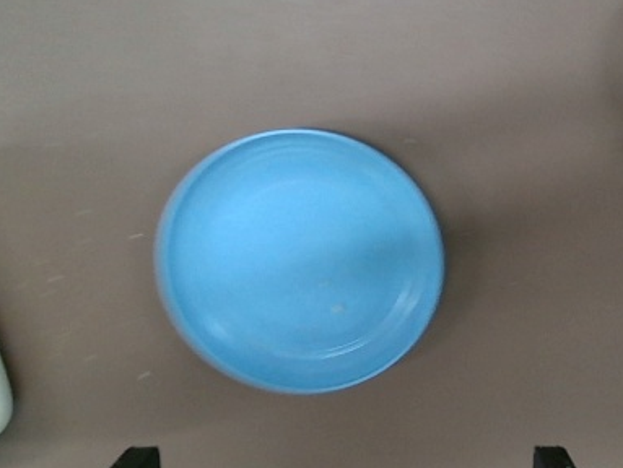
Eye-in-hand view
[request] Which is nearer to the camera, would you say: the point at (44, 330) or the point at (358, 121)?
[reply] I'd say the point at (358, 121).
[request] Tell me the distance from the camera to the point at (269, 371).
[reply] The point at (269, 371) sits about 490 millimetres away.
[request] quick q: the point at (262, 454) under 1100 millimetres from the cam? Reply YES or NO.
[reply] YES
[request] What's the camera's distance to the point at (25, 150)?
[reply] Maybe 473 millimetres.
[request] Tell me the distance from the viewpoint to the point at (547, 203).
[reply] Roughly 446 millimetres from the viewpoint.
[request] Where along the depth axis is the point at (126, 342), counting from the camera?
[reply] I'd say 512 millimetres.
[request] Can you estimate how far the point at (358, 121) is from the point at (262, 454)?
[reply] Roughly 286 millimetres in a straight line.
